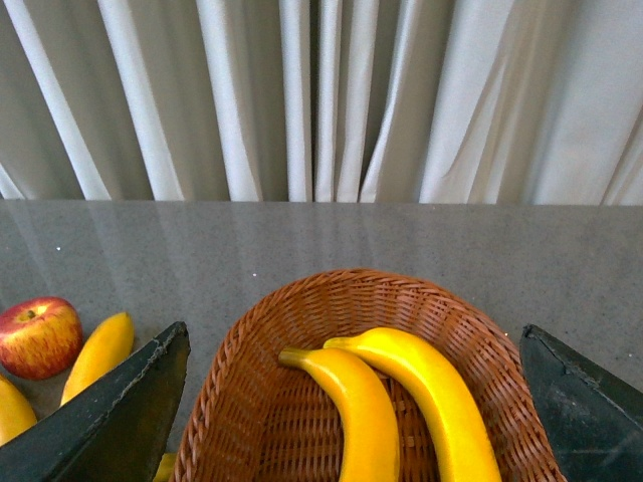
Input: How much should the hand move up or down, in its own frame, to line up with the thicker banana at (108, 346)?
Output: The gripper should go 19.2cm down.
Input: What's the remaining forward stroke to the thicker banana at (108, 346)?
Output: 19.1cm.
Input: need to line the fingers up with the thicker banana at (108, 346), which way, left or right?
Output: For the thicker banana at (108, 346), it's left.
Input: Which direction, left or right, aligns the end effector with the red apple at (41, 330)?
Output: Left.
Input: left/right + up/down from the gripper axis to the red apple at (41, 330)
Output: Go 26.1cm left and 17.6cm down.
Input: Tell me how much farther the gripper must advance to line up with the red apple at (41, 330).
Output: About 19.4cm.
